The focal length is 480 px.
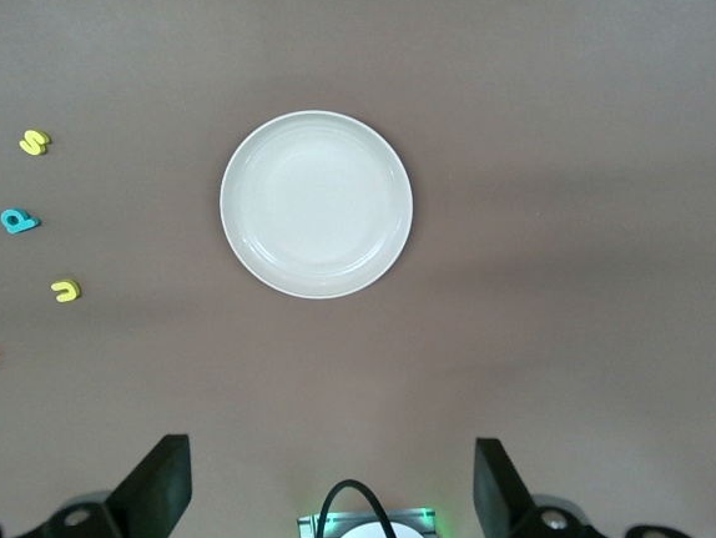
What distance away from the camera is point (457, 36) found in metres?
0.466

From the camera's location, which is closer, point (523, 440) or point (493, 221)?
point (493, 221)

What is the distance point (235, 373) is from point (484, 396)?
317 mm

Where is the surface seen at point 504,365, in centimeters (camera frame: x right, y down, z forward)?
(18.4, 12.0, 59.9)

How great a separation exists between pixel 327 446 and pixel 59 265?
0.392 m

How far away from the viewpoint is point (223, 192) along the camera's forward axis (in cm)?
49.2

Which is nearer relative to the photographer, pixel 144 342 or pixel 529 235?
pixel 529 235

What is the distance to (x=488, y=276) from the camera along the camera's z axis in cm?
55.6

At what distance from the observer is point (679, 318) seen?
58.0 centimetres

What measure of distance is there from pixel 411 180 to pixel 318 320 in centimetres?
19.5

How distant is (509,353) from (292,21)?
0.443 metres

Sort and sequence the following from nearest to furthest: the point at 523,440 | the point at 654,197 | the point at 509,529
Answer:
the point at 509,529 → the point at 654,197 → the point at 523,440

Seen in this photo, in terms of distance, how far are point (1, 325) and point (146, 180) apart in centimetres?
25.9

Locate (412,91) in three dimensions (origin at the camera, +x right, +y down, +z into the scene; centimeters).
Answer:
(5.5, -17.8, 48.3)

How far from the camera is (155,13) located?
1.497ft

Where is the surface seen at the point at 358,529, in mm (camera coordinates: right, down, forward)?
(1, 371, 679)

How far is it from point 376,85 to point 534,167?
0.620ft

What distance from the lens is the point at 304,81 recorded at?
47.9 cm

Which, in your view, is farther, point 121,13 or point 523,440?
point 523,440

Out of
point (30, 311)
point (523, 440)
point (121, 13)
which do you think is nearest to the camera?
point (121, 13)

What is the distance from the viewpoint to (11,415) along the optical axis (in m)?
0.617

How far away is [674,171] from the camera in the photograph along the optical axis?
51.5 centimetres

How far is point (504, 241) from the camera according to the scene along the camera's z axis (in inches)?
21.30
